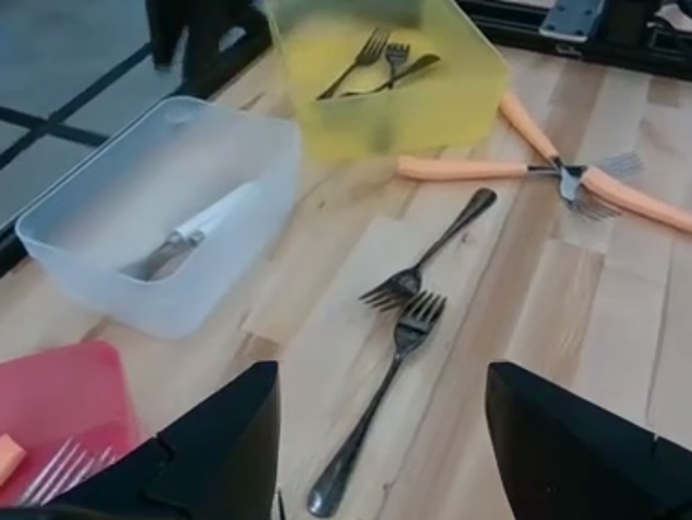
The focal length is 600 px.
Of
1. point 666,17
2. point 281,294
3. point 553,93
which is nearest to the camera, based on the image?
point 281,294

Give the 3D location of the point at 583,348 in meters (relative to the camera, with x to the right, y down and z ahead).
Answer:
(0.155, 0.058, 0.395)

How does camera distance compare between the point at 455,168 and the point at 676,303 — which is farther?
the point at 455,168

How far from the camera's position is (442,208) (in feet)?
1.61

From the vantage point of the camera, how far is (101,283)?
37.5 centimetres

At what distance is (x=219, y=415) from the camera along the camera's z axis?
0.266 ft

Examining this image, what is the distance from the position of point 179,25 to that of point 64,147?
1.85 metres

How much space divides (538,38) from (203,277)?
0.48 metres

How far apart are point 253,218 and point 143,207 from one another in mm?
107

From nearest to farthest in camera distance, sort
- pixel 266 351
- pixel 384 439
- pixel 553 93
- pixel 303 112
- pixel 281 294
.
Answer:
pixel 384 439, pixel 266 351, pixel 281 294, pixel 303 112, pixel 553 93

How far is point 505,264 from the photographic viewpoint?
0.45 m

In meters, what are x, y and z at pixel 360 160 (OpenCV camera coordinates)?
(0.013, -0.088, 0.540)

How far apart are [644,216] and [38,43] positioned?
2.68 metres

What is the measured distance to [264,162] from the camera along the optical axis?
0.49 meters

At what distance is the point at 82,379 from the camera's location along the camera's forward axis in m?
0.33

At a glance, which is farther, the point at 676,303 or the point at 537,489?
the point at 676,303

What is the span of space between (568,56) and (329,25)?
0.27m

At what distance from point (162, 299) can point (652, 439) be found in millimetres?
329

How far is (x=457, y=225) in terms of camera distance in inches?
18.73

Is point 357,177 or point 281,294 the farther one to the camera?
point 357,177

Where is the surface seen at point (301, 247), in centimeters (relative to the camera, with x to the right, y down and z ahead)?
(-3.5, -0.9, 46.2)

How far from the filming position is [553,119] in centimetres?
58.1

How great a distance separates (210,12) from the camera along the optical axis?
0.34 metres
